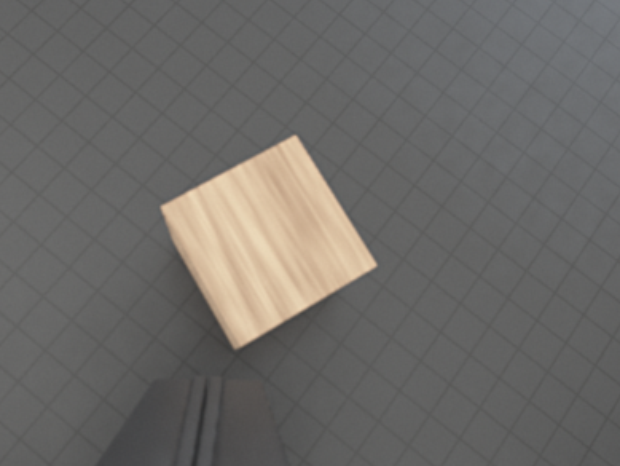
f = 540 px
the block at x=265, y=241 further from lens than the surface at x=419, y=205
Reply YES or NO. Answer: NO
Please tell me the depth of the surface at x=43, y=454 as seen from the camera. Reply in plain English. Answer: In camera coordinates, the surface at x=43, y=454 has a depth of 0.123 metres.
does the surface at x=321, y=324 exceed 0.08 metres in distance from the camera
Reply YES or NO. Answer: YES
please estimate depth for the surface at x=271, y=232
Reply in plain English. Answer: From where the picture was taken, the surface at x=271, y=232 is about 0.112 metres away.
